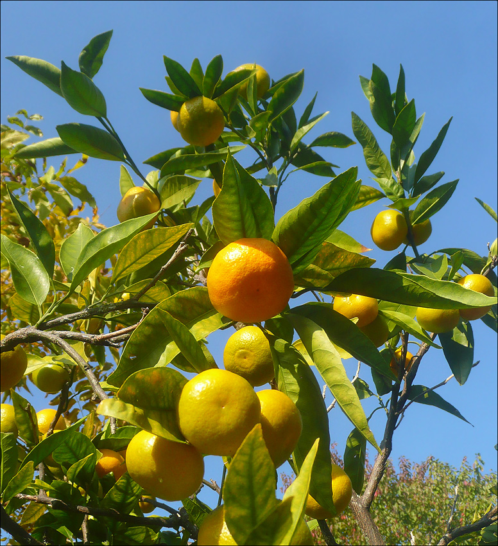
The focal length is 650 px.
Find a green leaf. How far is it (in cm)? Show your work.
Position in the image: (333, 372)
Opposite edges: (298, 315), (379, 451)
Apparent size = √((379 - 298)² + (451 - 315)²) = 158 px
Physical size ≈ 11.0 cm
Depth = focal length × physical size / apparent size = 650 × 11.0 / 158 = 45.3 cm
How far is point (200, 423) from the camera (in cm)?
41.1
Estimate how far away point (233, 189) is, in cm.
46.1
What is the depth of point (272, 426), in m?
0.425
